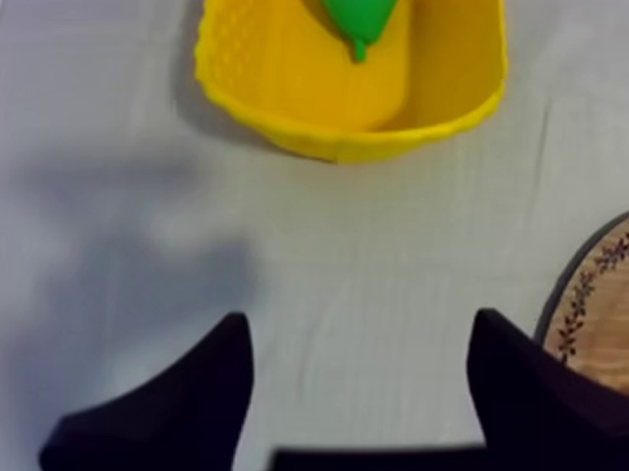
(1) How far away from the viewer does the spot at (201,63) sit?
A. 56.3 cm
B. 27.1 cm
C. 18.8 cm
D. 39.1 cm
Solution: B
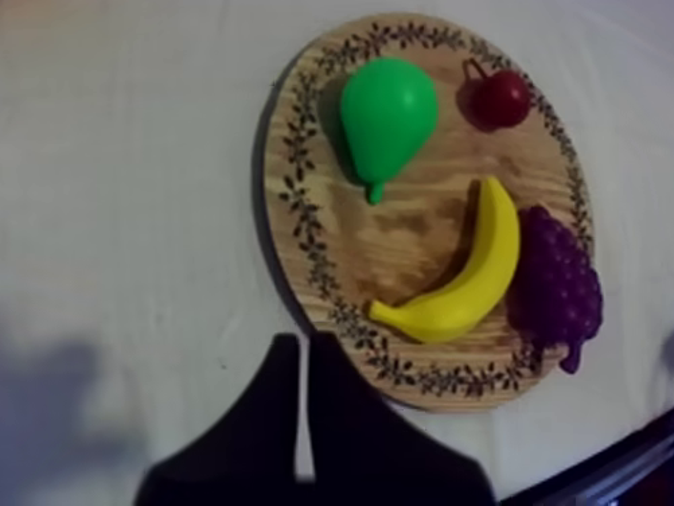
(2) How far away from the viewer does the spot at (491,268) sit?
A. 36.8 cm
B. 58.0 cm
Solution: A
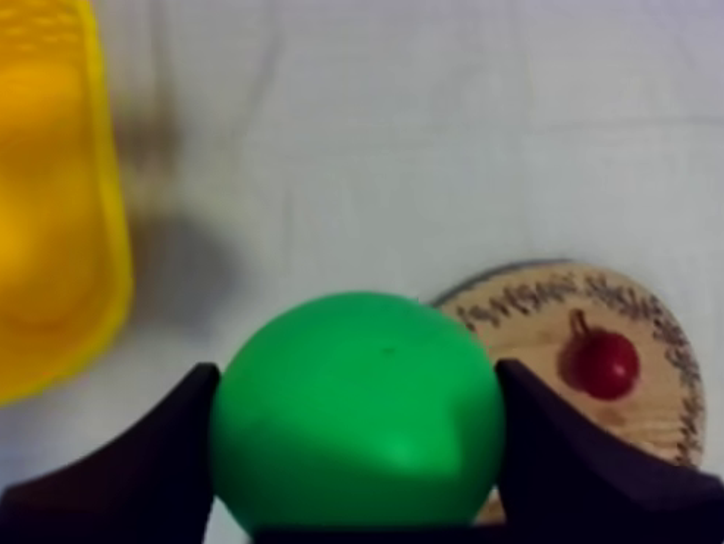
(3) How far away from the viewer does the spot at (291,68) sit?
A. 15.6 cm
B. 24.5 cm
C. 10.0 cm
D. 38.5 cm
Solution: D
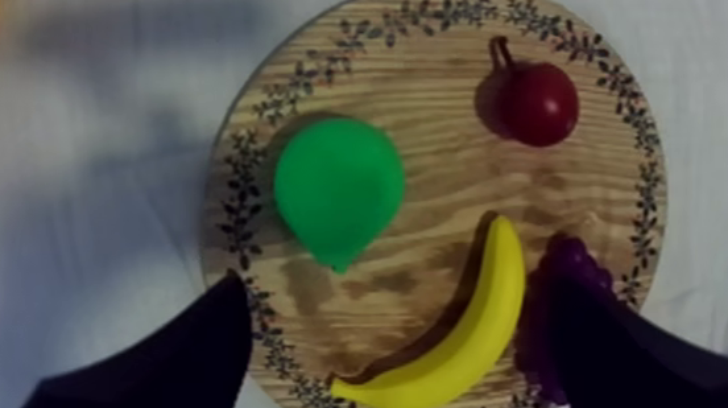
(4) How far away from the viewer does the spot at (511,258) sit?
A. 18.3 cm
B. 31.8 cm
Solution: B
